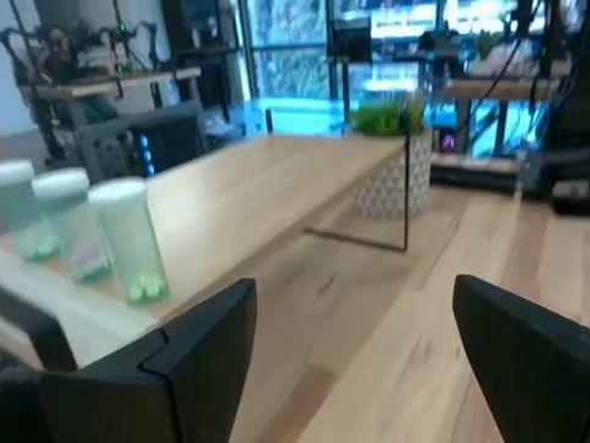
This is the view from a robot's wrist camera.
Which direction, as seen by the camera, would carry the pale green medicine bottle near (118, 196) toward the white cap near (6, 172) rather than away from it: right or left?
left
Say someone nudges the pale green medicine bottle near (118, 196) straight away from the middle of the picture. Would it slide right or left?
left
